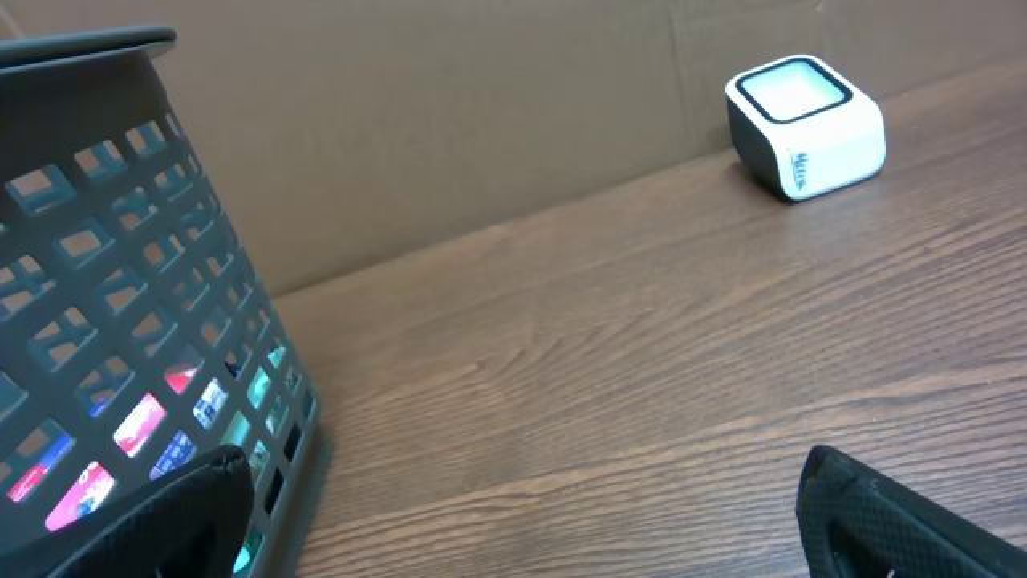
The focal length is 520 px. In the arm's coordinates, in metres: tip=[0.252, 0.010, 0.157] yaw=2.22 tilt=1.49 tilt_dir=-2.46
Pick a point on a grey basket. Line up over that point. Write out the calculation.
Grey basket: at (154, 371)
Spot straight below the gripper: below the picture
Gap right in the picture: about -0.179 m
Gap up in the picture: about 0.115 m
Picture right, in the arm's axes = (cos(yaw), sin(yaw)) = (cos(2.22), sin(2.22)) = (-0.605, 0.797)
Picture up, in the arm's axes = (-sin(yaw), cos(yaw)) = (-0.797, -0.605)
Move = gap right * picture right + gap up * picture up = -0.179 * (-0.605, 0.797) + 0.115 * (-0.797, -0.605) = (0.017, -0.212) m
New position = tip + move = (0.252, 0.010) + (0.017, -0.212) = (0.269, -0.202) m
Length of the move = sqrt(0.017^2 + (-0.212)^2) = 0.213 m
Already lined up (within 0.02 m)? 0.213 >= 0.02, so no
